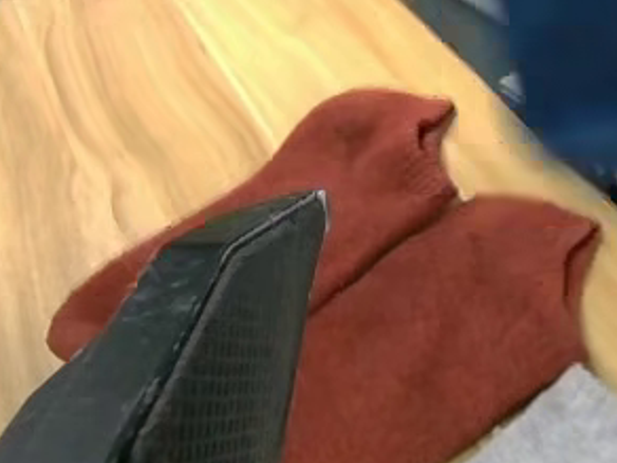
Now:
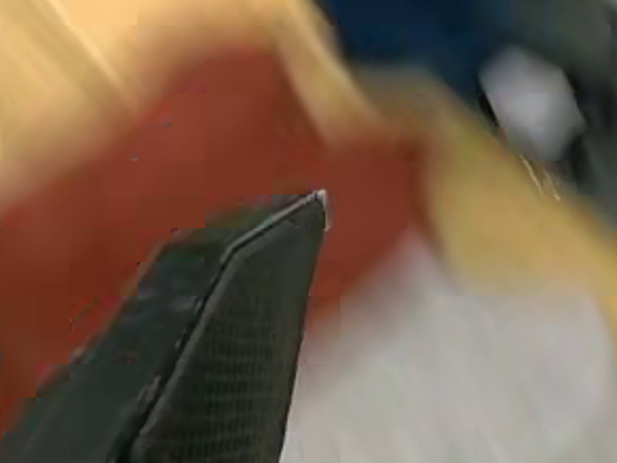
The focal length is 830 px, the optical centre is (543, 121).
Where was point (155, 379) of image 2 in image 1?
on the gripper
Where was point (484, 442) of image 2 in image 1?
out of view
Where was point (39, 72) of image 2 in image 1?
[181, 110]
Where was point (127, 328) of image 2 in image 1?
on the gripper
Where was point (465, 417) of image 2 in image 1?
out of view
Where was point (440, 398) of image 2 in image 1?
out of view
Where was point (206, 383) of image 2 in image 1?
on the gripper
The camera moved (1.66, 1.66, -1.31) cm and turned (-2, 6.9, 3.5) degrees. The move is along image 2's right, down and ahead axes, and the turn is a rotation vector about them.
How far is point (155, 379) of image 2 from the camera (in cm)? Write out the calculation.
Same point in image 1: it moves with the camera, so can't triangulate
Depth ≈ 6.2 cm
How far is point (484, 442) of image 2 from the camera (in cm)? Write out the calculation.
Same point in image 1: out of view, so can't triangulate
Depth ≈ 26.6 cm
